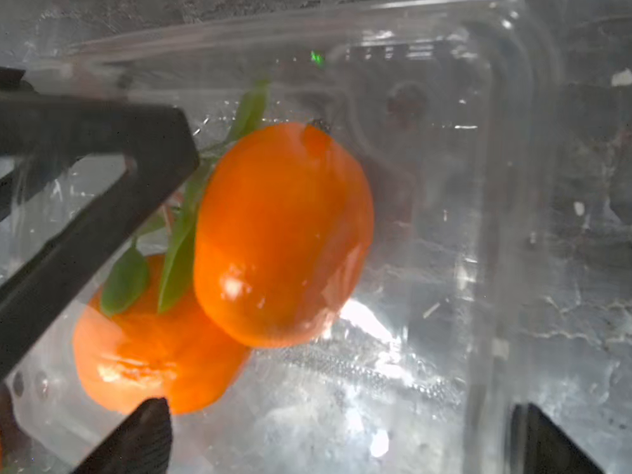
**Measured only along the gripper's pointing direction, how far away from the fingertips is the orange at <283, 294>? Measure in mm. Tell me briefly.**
Approx. 22 mm.

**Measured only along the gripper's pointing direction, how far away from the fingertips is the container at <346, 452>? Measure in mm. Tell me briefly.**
Approx. 42 mm.

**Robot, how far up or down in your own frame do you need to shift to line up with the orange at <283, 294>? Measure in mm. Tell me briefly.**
15 mm up relative to the gripper axis.

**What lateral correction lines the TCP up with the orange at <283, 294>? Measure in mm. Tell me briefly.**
Best guess: 16 mm to the left.

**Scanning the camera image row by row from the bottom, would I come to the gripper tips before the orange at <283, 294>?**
Yes.

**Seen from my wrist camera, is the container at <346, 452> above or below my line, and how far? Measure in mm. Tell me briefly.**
Jog 76 mm down.

